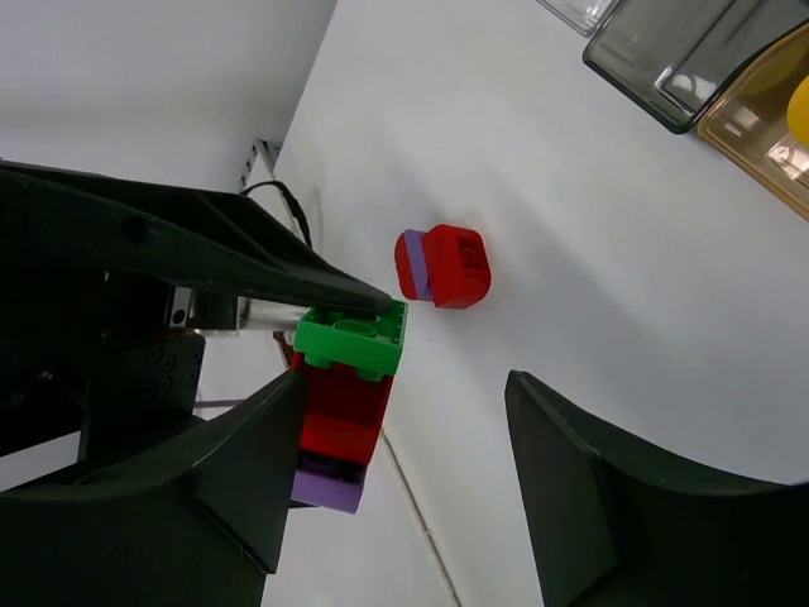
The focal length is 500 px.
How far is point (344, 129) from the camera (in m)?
0.592
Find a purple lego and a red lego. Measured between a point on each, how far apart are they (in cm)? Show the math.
Purple lego: pixel (413, 237), depth ~ 42.5 cm
Red lego: pixel (346, 405), depth ~ 15.5 cm
Gap in the image plane ~ 9.4 cm
Depth gap = 42.5 - 15.5 = 27.0 cm
Total distance = sqrt(gap in the image plane**2 + depth gap**2) = sqrt(9.4**2 + 27.0**2) = 28.6 cm
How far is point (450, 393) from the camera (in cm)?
42.4
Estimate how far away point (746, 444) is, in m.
0.250
